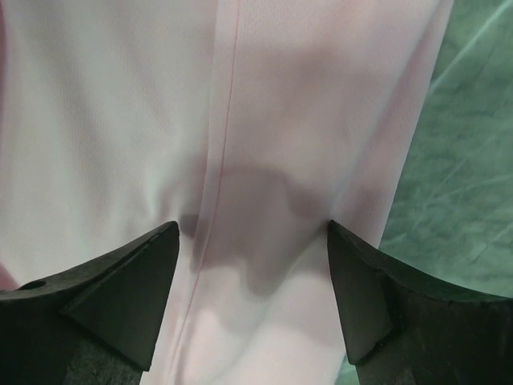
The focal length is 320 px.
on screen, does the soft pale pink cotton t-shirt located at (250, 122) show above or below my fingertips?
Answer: Above.
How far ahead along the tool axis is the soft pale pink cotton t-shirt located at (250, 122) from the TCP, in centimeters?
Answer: About 2.5cm.
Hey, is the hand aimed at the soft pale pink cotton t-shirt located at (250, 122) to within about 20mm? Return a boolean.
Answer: False
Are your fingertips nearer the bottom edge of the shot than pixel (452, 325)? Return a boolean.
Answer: False.
